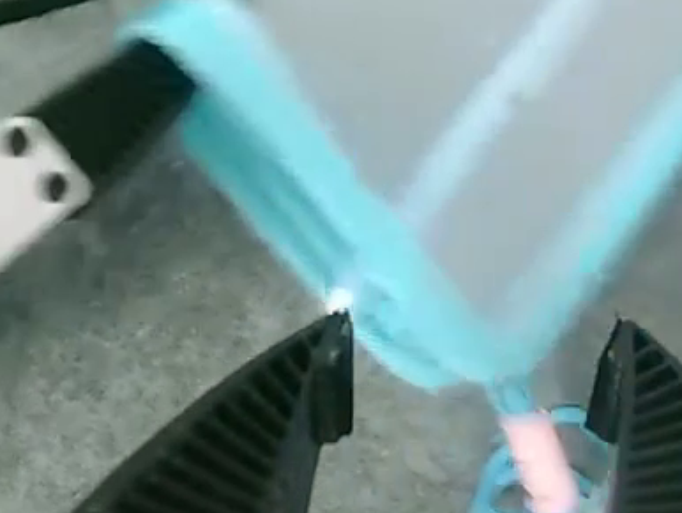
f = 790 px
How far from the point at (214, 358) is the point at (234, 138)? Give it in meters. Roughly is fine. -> Straight line: 0.11 m.
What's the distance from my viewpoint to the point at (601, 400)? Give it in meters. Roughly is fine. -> It's 0.12 m away.
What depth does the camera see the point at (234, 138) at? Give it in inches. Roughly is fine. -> 8 in from the camera.
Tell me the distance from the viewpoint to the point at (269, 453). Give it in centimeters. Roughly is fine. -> Looks like 10 cm.
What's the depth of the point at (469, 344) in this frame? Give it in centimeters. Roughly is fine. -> Around 20 cm.
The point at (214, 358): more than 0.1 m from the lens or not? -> Yes.
